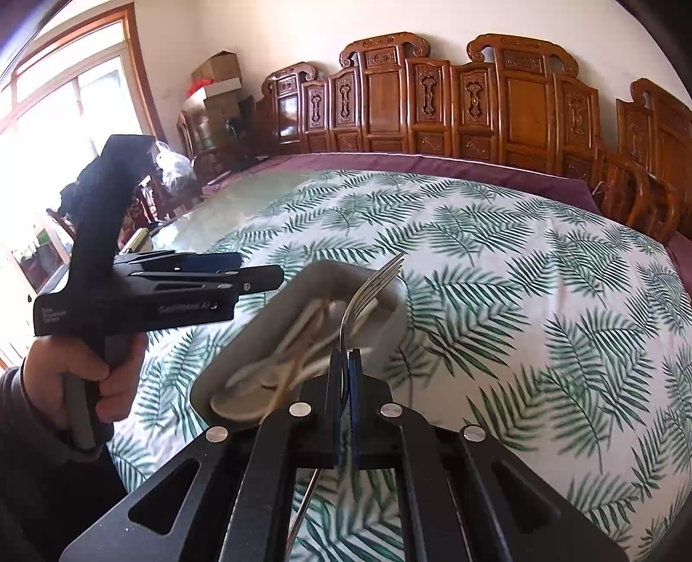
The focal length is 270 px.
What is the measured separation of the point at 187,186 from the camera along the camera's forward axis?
1.51 meters

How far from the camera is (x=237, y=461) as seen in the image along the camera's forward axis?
63 mm

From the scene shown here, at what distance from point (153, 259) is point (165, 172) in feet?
6.36

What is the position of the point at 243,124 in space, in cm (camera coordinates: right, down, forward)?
(-70.7, -117.3, 150.3)

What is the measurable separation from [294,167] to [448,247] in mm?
1165

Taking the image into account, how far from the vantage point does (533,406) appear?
0.579 feet

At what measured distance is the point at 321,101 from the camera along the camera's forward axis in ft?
4.24

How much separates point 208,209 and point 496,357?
0.83 meters

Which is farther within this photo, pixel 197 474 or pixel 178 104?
pixel 178 104

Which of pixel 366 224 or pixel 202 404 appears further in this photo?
pixel 366 224

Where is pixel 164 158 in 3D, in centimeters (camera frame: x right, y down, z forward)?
(-132.9, -98.9, 145.6)

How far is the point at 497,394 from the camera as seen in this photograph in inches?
7.76

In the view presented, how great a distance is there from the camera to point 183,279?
12.6 cm

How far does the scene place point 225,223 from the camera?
0.60 m

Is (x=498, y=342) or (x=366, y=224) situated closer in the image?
(x=498, y=342)

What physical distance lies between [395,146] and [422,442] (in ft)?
4.55

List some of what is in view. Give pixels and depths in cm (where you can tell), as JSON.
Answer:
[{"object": "window", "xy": [52, 129]}, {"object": "grey utensil tray", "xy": [303, 285], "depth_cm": 29.7}, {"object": "metal fork", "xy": [368, 289]}]

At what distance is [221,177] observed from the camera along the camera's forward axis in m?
1.47
